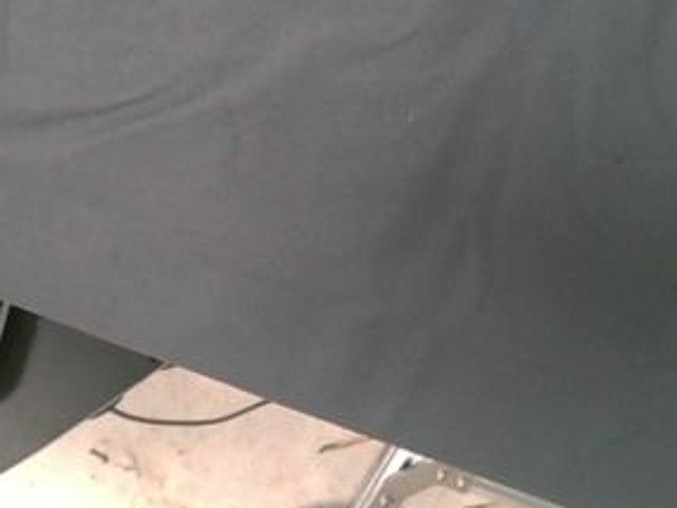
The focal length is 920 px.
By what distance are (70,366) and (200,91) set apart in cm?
84.2

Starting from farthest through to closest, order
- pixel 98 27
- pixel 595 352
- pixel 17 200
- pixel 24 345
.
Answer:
pixel 24 345 → pixel 595 352 → pixel 17 200 → pixel 98 27

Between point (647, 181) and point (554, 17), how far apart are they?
0.208 ft

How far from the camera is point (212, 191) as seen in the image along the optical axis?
303 mm

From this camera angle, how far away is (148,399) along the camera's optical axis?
1.522m

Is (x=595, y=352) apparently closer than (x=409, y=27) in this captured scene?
No

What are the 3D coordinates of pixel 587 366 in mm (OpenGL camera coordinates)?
(86, -39, -335)

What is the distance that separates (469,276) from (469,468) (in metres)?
0.080

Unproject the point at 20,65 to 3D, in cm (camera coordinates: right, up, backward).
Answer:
(-10.2, 6.1, -28.1)

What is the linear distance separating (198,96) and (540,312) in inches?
5.45

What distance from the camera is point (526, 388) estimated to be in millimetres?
338

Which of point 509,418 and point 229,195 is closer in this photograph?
point 229,195

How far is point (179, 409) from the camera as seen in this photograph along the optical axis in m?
1.532

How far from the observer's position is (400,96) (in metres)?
0.291

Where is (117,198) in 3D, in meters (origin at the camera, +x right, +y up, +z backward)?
(-0.075, 0.019, -0.303)

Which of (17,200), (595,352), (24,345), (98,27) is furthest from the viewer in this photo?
(24,345)

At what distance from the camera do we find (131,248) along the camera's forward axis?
312 millimetres

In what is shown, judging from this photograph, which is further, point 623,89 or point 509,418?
point 509,418

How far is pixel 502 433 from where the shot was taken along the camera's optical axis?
1.135ft

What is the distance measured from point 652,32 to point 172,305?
0.179 meters

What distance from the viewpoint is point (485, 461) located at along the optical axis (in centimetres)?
35.2

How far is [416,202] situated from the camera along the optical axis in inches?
12.09

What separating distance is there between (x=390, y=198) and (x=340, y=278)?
3.4 centimetres
